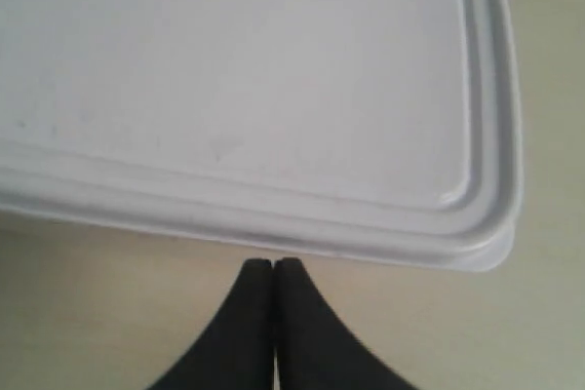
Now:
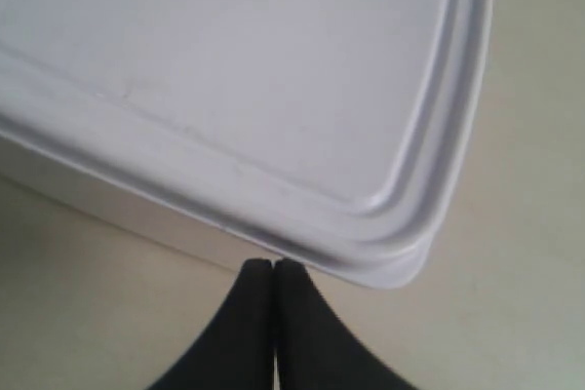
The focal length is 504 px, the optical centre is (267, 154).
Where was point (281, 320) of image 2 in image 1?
on the gripper
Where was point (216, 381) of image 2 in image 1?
on the gripper
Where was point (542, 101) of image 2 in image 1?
[574, 58]
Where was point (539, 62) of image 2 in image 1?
[572, 22]
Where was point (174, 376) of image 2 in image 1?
on the gripper
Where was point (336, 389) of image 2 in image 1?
on the gripper
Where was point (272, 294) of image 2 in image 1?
on the gripper
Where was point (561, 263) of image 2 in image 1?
out of view
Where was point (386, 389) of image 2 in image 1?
on the gripper
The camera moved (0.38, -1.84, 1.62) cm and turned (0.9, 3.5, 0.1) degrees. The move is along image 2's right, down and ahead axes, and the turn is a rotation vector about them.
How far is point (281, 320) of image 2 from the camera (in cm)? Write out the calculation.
In image 1: it moves with the camera, so can't triangulate
Depth ~ 9.2 cm
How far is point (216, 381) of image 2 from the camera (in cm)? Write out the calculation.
In image 1: it moves with the camera, so can't triangulate
Depth ~ 7.0 cm
